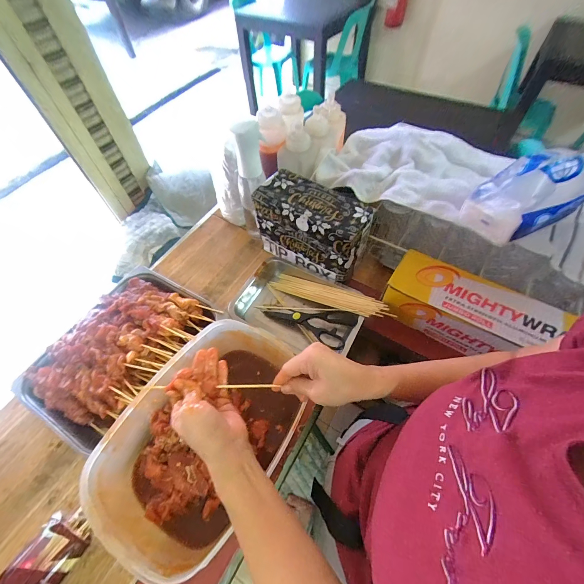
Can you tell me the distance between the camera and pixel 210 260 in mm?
723

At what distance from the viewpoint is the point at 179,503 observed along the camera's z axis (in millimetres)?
423

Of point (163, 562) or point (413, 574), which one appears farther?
point (163, 562)

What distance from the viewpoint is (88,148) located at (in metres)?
1.035

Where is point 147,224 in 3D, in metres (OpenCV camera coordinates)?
(-0.566, -0.267, 1.135)

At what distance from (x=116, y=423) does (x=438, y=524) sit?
401 mm

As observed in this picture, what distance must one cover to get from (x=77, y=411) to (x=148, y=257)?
28.78 inches

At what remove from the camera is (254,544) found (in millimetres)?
286

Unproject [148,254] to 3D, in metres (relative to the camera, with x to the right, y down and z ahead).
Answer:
(-0.555, -0.145, 1.120)

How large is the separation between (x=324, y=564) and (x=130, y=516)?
27.3 cm

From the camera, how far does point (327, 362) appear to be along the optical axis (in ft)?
1.137

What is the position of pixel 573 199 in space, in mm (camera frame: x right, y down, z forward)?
(457, -150, 470)

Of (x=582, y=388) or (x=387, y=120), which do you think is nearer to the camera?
(x=582, y=388)

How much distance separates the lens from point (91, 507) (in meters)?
0.355

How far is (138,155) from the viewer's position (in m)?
1.228

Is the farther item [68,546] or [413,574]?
[68,546]

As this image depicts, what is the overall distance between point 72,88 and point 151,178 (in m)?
0.355

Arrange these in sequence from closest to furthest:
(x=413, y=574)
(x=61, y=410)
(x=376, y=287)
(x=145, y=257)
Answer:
(x=413, y=574) < (x=61, y=410) < (x=376, y=287) < (x=145, y=257)

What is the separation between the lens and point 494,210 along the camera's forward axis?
0.459 m

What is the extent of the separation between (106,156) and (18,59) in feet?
1.138

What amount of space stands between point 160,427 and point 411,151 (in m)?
0.739

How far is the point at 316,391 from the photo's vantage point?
347 millimetres

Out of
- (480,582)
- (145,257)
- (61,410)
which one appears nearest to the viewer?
(480,582)
